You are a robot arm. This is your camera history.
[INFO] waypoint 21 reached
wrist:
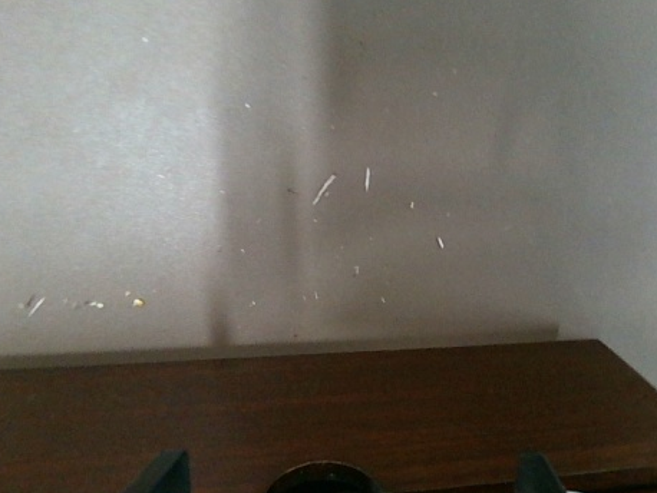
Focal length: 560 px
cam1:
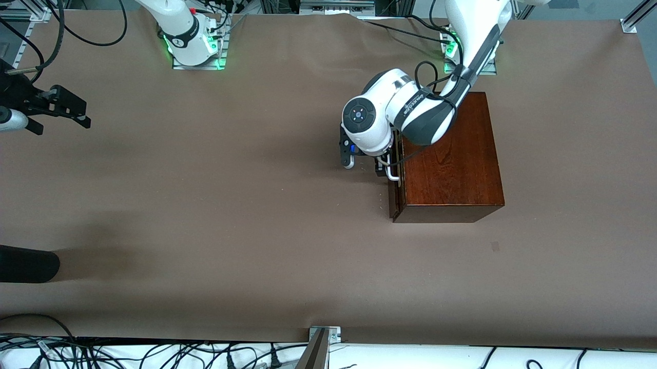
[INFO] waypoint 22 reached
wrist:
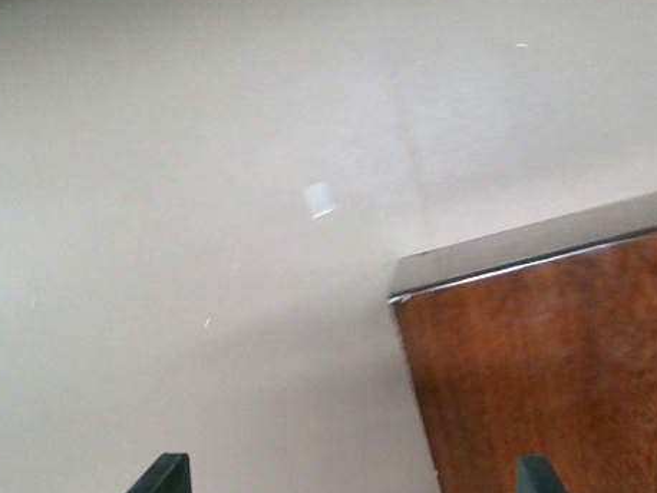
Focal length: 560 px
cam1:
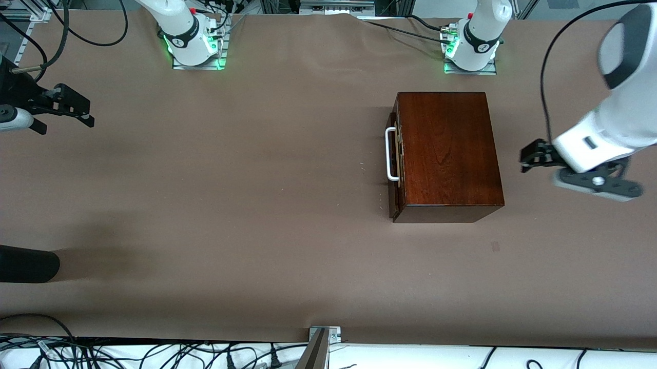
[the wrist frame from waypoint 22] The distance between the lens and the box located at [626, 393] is 302 mm.
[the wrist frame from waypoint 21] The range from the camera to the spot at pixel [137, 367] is 267 mm.
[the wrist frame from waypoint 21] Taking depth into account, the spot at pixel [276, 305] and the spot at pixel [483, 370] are 107 mm apart.
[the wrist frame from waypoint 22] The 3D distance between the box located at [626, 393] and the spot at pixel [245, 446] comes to 384 mm.
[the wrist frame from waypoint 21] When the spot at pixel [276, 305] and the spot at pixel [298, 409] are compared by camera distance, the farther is the spot at pixel [276, 305].
